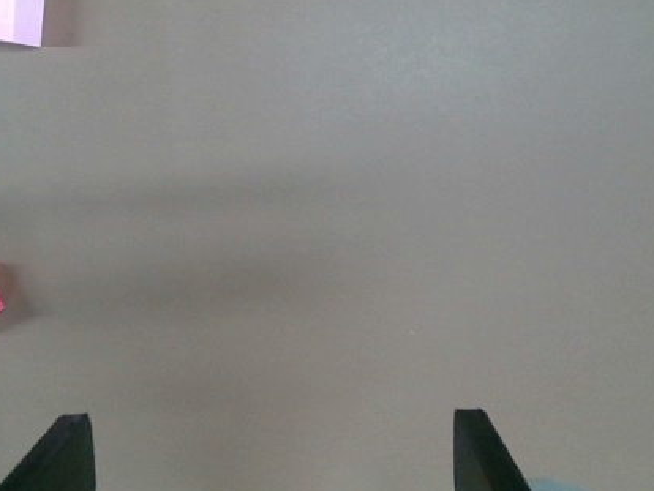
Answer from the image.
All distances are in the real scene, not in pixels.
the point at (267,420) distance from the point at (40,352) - 26.1 centimetres
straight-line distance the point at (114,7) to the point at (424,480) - 60.7 centimetres
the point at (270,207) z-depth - 63.6 centimetres
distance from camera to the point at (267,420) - 69.0 centimetres
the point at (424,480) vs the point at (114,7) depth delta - 11.7 centimetres
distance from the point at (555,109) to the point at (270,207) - 30.7 centimetres
